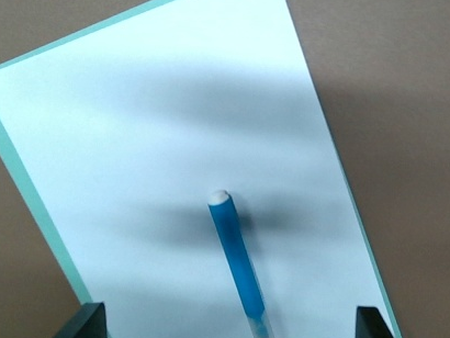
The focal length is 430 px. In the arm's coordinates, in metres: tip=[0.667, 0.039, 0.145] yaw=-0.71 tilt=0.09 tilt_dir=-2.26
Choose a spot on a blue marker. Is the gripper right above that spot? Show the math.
Blue marker: pixel (222, 209)
Where the gripper would land: (245, 203)
Offset right in the picture ≈ -0.016 m
Offset up in the picture ≈ 0.000 m
Picture right, in the arm's axes = (cos(yaw), sin(yaw)) = (cos(-0.71), sin(-0.71)) = (0.758, -0.652)
Picture up, in the arm's axes = (-sin(yaw), cos(yaw)) = (0.652, 0.758)
Move = offset right × picture right + offset up × picture up = -0.016 × (0.758, -0.652) + 0.000 × (0.652, 0.758) = (-0.012, 0.010) m
Goal = tip + move = (0.667, 0.039) + (-0.012, 0.010) = (0.655, 0.049) m
Length of the move = √((-0.012)² + 0.010²) = 0.016 m
Lined up (within 0.02 m)? 0.016 < 0.02, so yes
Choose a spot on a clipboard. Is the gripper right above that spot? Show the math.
Clipboard: pixel (183, 99)
Where the gripper would land: (245, 203)
Offset right in the picture ≈ -0.040 m
Offset up in the picture ≈ 0.075 m
Picture right, in the arm's axes = (cos(yaw), sin(yaw)) = (cos(-0.71), sin(-0.71)) = (0.758, -0.652)
Picture up, in the arm's axes = (-sin(yaw), cos(yaw)) = (0.652, 0.758)
Move = offset right × picture right + offset up × picture up = -0.040 × (0.758, -0.652) + 0.075 × (0.652, 0.758) = (0.019, 0.083) m
Goal = tip + move = (0.667, 0.039) + (0.019, 0.083) = (0.686, 0.122) m
Length of the move = √(0.019² + 0.083²) = 0.085 m
Lined up (within 0.02 m)? 0.085 ≥ 0.02, so no
